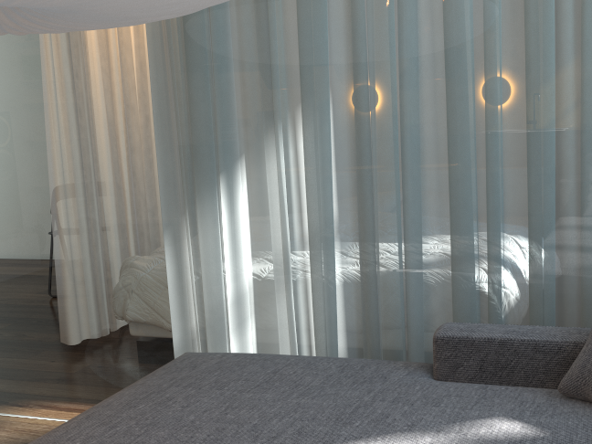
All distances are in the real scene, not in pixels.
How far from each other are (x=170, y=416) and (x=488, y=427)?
0.83 metres

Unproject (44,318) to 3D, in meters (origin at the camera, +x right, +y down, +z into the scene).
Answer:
(-1.02, 0.39, 3.36)

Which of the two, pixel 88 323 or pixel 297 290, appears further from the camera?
pixel 88 323

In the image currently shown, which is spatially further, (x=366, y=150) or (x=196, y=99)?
(x=196, y=99)

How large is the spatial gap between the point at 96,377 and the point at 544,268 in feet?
6.02

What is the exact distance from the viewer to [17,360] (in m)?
3.45

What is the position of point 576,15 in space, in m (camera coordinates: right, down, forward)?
(0.84, -0.62, 2.38)

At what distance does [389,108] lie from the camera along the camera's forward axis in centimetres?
265

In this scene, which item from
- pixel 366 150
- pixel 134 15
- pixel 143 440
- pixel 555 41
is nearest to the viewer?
pixel 134 15

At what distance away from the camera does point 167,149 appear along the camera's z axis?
9.87 feet

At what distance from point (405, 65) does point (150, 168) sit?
104 cm

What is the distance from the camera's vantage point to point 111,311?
127 inches

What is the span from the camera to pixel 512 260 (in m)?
2.56

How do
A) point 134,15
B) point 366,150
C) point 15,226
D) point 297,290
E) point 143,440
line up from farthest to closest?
1. point 15,226
2. point 297,290
3. point 366,150
4. point 143,440
5. point 134,15

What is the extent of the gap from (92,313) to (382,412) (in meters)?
1.59

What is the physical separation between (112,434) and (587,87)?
168cm

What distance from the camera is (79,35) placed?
3.08 meters

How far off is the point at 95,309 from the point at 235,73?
1.11 m

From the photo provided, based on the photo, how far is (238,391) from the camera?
90.3 inches

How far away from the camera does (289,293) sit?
9.52ft

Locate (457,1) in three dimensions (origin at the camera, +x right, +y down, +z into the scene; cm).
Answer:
(50, -69, 251)

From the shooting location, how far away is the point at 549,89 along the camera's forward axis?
8.02 ft

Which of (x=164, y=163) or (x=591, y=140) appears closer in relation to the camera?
(x=591, y=140)
